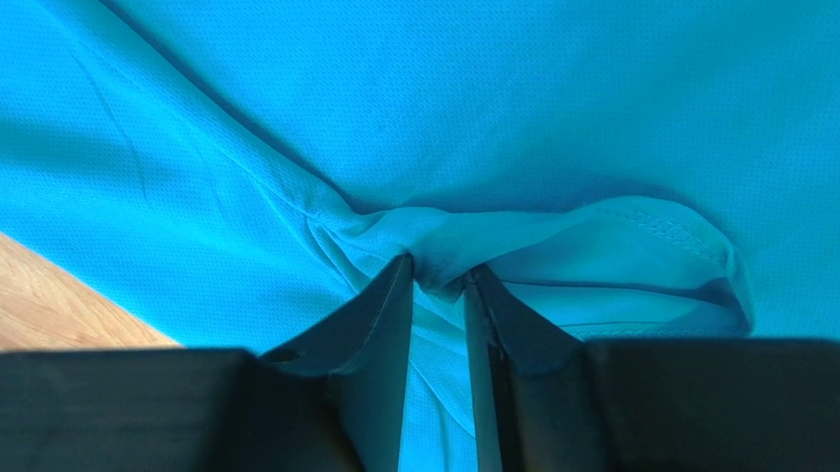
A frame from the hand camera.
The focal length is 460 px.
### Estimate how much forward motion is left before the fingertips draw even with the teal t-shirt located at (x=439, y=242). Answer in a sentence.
The axial distance from the jaws to the teal t-shirt located at (x=439, y=242) is 9 mm.

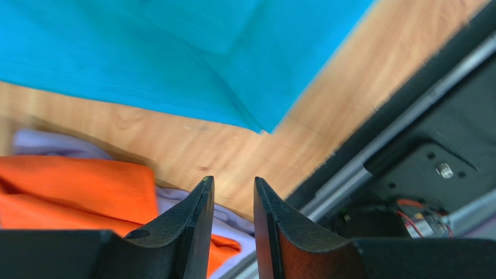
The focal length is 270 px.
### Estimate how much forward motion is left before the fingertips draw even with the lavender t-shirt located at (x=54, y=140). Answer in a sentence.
The axial distance from the jaws to the lavender t-shirt located at (x=54, y=140) is 62 mm.

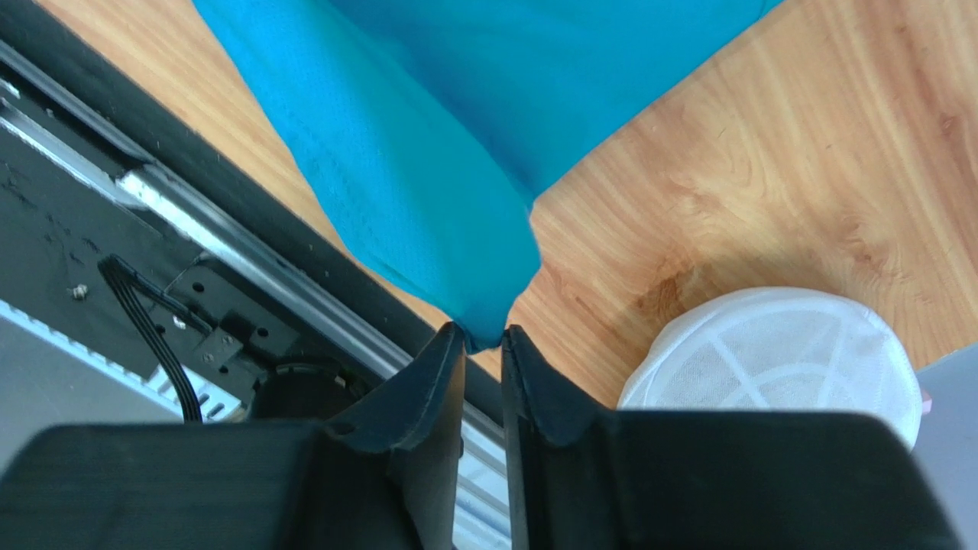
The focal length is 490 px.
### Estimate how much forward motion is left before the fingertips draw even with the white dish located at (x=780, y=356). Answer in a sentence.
The axial distance from the jaws to the white dish located at (x=780, y=356) is 39 mm.

